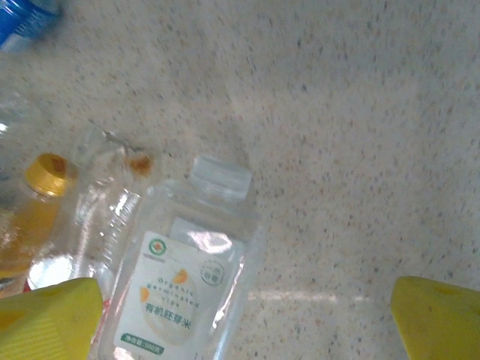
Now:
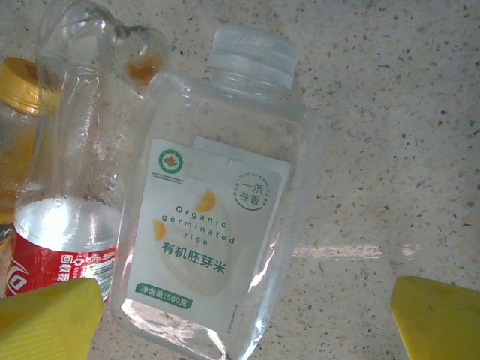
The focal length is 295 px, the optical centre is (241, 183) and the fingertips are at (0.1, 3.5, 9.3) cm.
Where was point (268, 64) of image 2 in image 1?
[229, 188]
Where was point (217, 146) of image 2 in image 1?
[191, 239]
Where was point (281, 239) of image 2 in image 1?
[231, 308]
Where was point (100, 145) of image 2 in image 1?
[106, 222]
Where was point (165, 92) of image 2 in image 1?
[157, 198]
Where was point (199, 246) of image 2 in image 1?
[172, 307]
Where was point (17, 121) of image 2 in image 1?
[38, 200]
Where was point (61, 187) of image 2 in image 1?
[71, 251]
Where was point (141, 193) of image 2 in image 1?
[134, 266]
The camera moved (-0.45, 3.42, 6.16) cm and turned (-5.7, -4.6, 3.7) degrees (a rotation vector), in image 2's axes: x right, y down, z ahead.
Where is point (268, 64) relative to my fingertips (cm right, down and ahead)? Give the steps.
Same point in image 1: (229, 188)
Lens distortion: small
With the camera's turn undone = (229, 188) rotated by (5.7, 4.6, -3.7) degrees = (252, 159)
Disparity in y = 159 − 64 = 95 px
Pixels from centre = 159 − 183 = -24 px
Depth = (focal length × move down − pixels from centre × move ahead) / disparity = (295 × 3.42 − (-24) × 6.16) / 95 = (1008.9 − (-147.84)) / 95 = 1156.74 / 95 = 12.2 cm
Right of the camera = (x − centre x) × depth / focal length = (268 − 241) × 12.2 / 295 = 1.1 cm
Down from the camera = (y − centre y) × depth / focal length = (64 − 183) × 12.2 / 295 = -4.9 cm
Offset = (right, down, depth) − fingertips = (1.1, -4.9, 12.2) − (0.1, 3.5, 9.3) = (1.0, -8.4, 2.9) cm
Would closing now pinch that exact spot? no
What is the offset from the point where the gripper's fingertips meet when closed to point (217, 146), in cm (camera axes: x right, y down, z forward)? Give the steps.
Same point in image 1: (191, 239)
Lens distortion: small
With the camera's turn undone = (191, 239) rotated by (5.7, 4.6, -3.7) degrees = (218, 211)
Disparity in y = 211 − 146 = 65 px
Pixels from centre = 211 − 183 = 28 px
Depth = (focal length × move down − pixels from centre × move ahead) / disparity = (295 × 3.42 − 28 × 6.16) / 65 = (1008.9 − 172.48) / 65 = 836.42 / 65 = 12.9 cm
Right of the camera = (x − centre x) × depth / focal length = (217 − 241) × 12.9 / 295 = -1.0 cm
Down from the camera = (y − centre y) × depth / focal length = (146 − 183) × 12.9 / 295 = -1.6 cm
Offset = (right, down, depth) − fingertips = (-1.0, -1.6, 12.9) − (0.1, 3.5, 9.3) = (-1.1, -5.1, 3.6) cm
Would closing now pinch that exact spot? no
